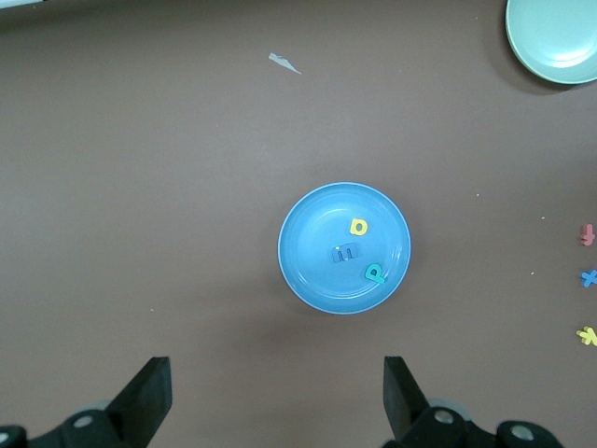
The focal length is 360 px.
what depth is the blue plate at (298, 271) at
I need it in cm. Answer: 54.9
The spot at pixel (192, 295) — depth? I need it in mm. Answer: 564
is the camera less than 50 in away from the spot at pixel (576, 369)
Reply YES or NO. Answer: YES.
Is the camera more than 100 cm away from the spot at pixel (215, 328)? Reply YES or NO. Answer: NO.
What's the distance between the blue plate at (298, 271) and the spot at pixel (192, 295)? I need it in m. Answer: 0.171
